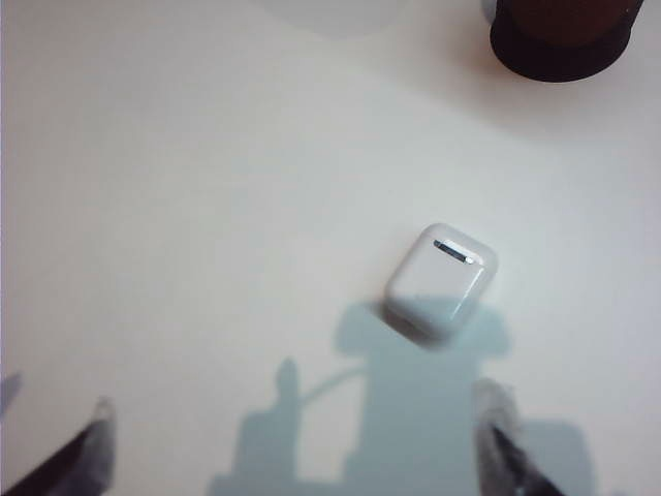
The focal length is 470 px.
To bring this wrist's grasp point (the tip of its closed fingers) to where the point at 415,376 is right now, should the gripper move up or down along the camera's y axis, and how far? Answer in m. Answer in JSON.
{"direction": "down", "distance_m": 0.028}

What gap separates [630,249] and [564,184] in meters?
0.05

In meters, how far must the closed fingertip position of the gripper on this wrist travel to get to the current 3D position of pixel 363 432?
0.15

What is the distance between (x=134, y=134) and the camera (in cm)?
35.2

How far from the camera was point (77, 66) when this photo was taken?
0.40 metres

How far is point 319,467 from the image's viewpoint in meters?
0.23

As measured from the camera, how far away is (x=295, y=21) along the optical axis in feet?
1.20

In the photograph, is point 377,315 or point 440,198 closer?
point 377,315

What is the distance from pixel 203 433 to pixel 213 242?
113mm

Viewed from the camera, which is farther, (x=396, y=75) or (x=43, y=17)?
(x=43, y=17)

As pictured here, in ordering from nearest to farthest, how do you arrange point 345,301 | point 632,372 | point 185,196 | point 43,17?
1. point 632,372
2. point 345,301
3. point 185,196
4. point 43,17

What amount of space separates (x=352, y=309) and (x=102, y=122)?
25.5 centimetres

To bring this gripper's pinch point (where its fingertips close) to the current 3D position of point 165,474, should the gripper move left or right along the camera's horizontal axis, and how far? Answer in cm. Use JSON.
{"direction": "left", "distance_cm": 7.9}

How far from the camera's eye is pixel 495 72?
0.996 feet

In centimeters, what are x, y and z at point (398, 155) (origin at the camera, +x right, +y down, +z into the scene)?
(3.9, -5.7, 29.4)

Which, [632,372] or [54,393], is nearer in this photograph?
[632,372]

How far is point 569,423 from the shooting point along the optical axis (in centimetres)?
21.3

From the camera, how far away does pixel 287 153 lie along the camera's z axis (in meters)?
0.31

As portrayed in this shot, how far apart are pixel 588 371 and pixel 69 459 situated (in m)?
0.22

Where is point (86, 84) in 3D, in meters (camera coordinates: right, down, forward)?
(-0.206, -0.134, 0.389)

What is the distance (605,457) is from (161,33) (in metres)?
0.42

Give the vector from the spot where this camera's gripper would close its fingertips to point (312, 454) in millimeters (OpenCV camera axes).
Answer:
(-3, 65, 136)

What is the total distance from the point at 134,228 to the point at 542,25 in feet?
0.92

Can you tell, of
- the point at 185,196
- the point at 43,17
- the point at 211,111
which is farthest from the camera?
the point at 43,17

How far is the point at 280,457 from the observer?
234 mm

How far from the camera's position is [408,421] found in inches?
8.99

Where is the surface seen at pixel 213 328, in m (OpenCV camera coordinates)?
(-0.071, 0.047, 0.272)
